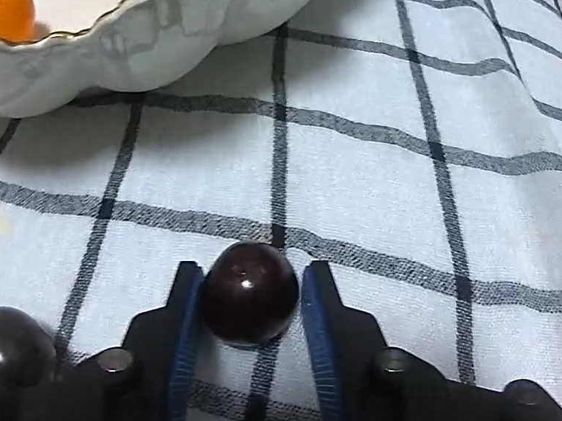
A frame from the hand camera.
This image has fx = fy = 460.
Judging by the image, how wide do you think the dark plum near [249, 301] is? 1.0 inches
